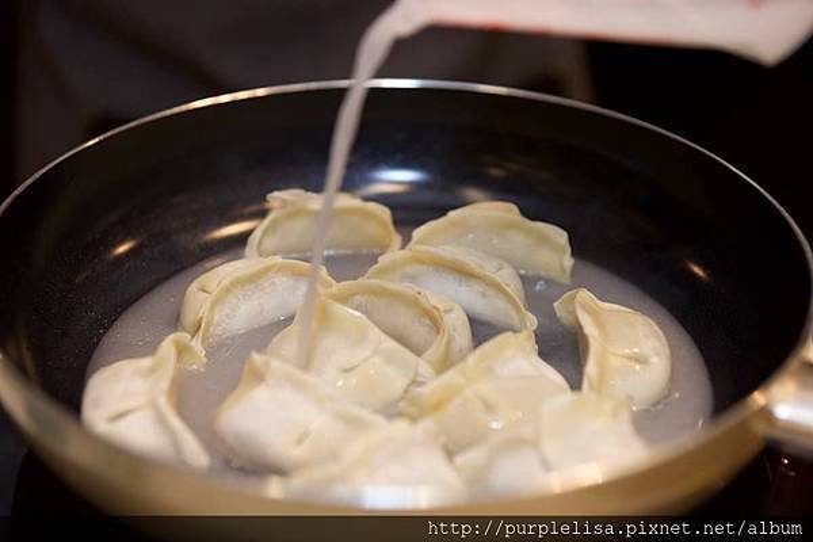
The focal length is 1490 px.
1. What's the range from the camera to the dumpling at (382, 472)?
1: 410mm
2: 622mm
2
2. What's the range from the camera to the spot at pixel (212, 128)?
1: 881mm
2: 546mm
3: 338mm
1
3. What's the range from the camera to the spot at pixel (522, 21)?
1: 251mm
2: 685mm
3: 415mm
4: 152mm
2
4. What's the range from the camera to the spot at pixel (376, 308)?
1: 780mm
2: 1286mm
1
5. What's the range from the camera to the spot at pixel (411, 7)?
1: 209mm
2: 1256mm
3: 691mm
4: 380mm
3
6. Give the 3D distance separating the spot at pixel (522, 21) and the dumpling at (382, 472).
1: 107mm
2: 217mm
2
